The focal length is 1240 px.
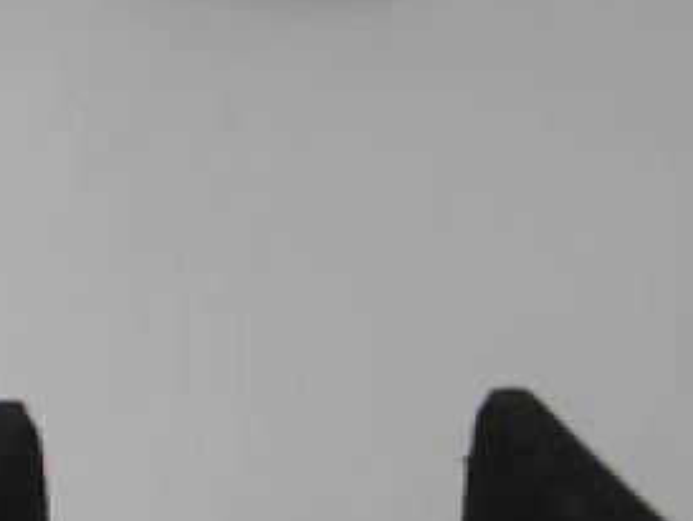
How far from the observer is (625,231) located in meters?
0.430

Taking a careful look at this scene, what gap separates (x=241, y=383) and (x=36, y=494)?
275 millimetres

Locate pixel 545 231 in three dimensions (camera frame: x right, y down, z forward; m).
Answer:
(0.068, -0.010, 0.428)

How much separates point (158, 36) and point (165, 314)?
130 mm

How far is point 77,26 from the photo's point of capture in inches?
18.75

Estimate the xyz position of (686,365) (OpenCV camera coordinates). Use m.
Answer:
(0.106, 0.033, 0.399)

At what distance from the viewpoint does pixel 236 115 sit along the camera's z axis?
1.484 feet

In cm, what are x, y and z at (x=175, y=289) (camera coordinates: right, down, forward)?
(-5.6, 1.0, 40.4)

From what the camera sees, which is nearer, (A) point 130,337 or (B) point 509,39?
(A) point 130,337

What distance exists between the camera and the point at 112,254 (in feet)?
1.350

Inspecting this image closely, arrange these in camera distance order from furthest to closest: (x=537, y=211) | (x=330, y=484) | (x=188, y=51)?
(x=188, y=51) → (x=537, y=211) → (x=330, y=484)

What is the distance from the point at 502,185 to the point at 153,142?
0.125 m

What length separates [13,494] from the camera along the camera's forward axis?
102 mm

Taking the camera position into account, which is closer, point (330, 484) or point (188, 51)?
point (330, 484)

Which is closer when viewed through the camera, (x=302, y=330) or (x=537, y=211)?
(x=302, y=330)

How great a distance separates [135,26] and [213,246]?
0.113 meters

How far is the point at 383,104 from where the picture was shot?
460mm

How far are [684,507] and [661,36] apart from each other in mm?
200

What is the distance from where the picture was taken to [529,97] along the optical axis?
1.528 feet

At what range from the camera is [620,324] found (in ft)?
1.333

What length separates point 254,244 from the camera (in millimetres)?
417

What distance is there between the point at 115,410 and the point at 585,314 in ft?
0.505

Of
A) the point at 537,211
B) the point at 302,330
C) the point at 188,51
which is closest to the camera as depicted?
the point at 302,330
